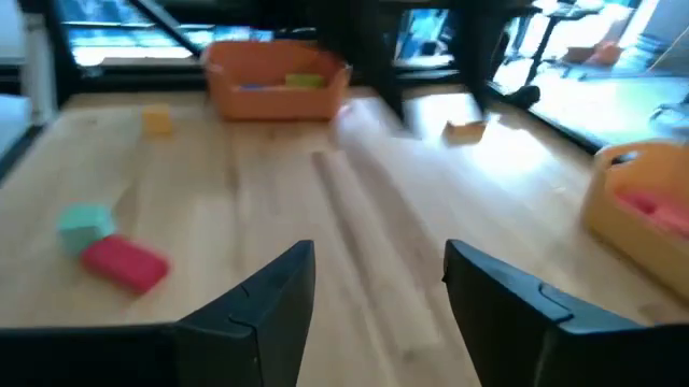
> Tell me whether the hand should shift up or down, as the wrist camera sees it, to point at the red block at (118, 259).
down
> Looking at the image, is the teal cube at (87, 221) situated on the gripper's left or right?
left
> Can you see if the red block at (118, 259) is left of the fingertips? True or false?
true
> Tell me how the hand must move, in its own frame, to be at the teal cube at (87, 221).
left: 22.1 cm, down: 6.2 cm, forward: 15.4 cm
